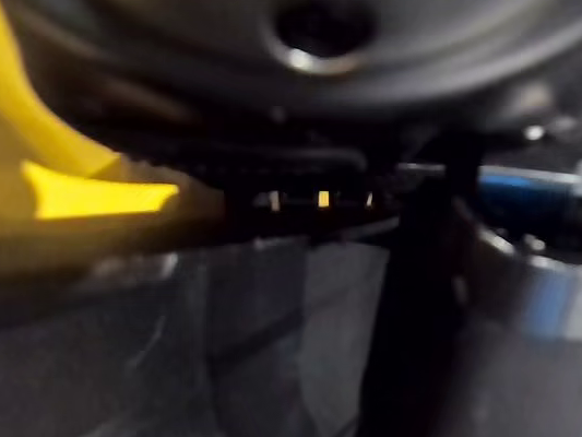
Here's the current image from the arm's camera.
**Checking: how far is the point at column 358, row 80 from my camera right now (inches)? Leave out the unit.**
1.7

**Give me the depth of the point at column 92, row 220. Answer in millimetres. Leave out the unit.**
102

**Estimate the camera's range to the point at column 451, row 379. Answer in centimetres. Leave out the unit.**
4.9

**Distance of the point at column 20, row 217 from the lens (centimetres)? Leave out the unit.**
8.8

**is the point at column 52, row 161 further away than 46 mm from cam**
yes

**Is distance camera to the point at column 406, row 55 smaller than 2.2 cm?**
no

